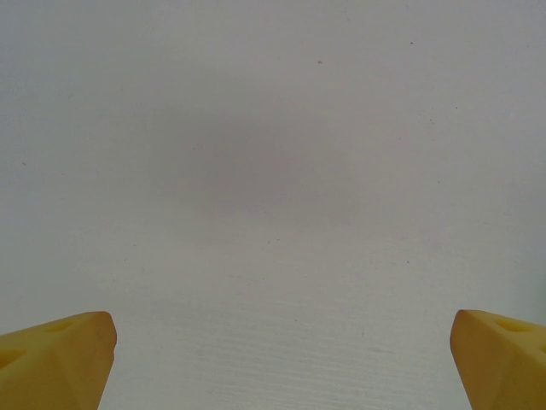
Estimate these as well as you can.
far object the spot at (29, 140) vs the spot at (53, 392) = The spot at (29, 140)
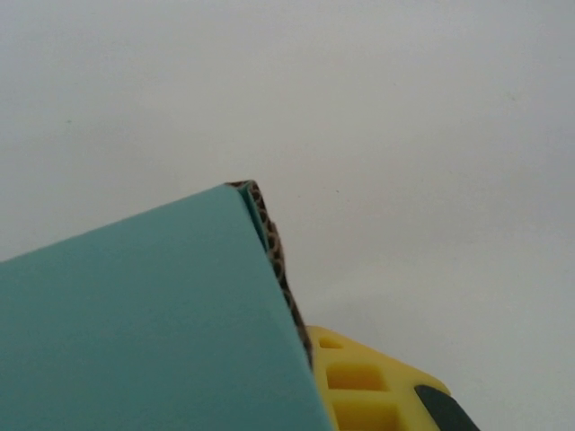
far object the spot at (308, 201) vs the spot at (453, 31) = The spot at (453, 31)
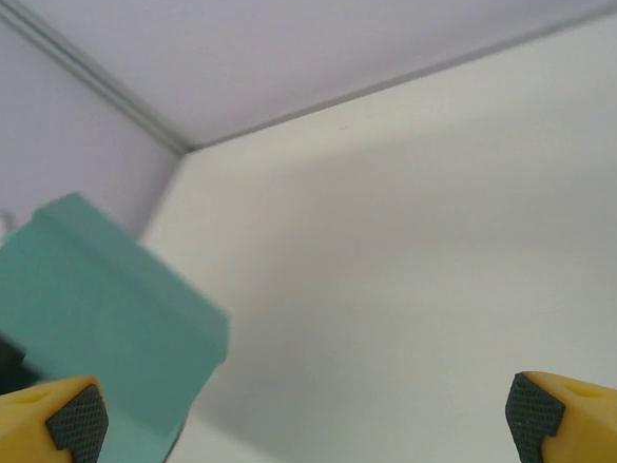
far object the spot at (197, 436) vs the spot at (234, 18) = The spot at (234, 18)
